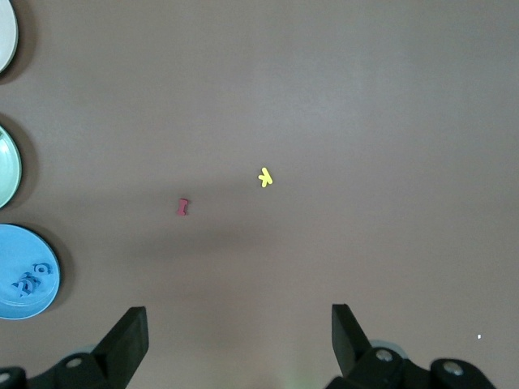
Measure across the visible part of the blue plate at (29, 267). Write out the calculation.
True span: about 17.4 cm
Edges: (30, 231), (30, 317)
Span in the image = 317 - 231 = 86 px
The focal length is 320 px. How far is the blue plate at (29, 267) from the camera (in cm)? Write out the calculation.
Depth = focal length * true span / span in the image = 320 * 17.4 / 86 = 64.7 cm
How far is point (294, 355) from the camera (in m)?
0.661
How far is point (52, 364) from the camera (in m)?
0.672
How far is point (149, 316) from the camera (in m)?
0.649
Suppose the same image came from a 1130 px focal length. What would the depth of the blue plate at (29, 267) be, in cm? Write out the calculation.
Depth = focal length * true span / span in the image = 1130 * 17.4 / 86 = 228.6 cm
